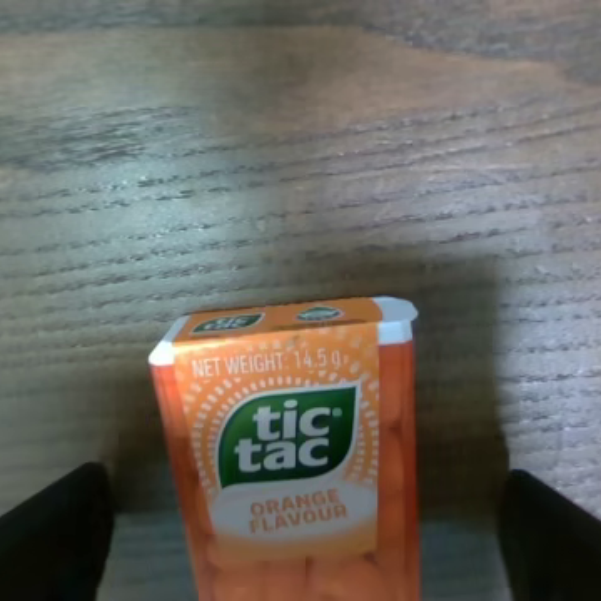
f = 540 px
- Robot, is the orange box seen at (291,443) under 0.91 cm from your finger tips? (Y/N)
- N
